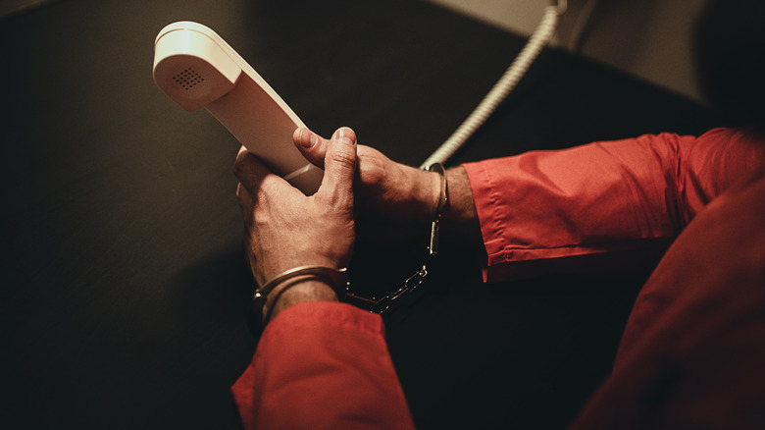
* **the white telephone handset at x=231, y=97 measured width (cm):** 4.6
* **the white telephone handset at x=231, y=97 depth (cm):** 41.2
